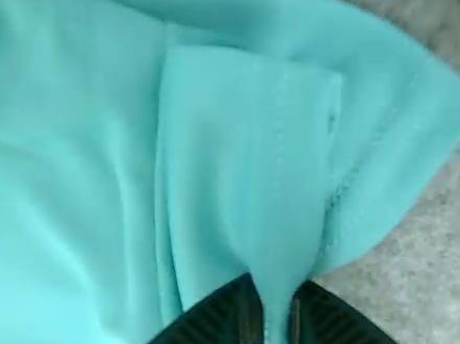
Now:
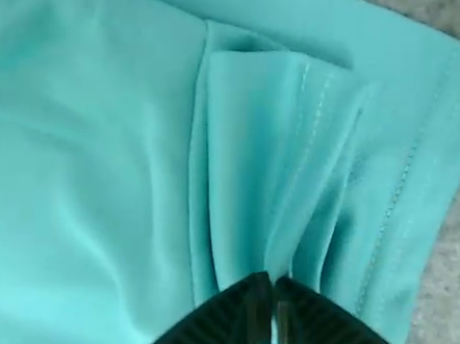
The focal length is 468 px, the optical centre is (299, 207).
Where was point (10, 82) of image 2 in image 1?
out of view
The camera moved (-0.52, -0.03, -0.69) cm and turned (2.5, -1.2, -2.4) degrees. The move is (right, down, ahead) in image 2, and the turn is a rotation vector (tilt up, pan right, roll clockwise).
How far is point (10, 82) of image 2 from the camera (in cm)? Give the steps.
In image 1: out of view, so can't triangulate
Depth ≈ 12.5 cm
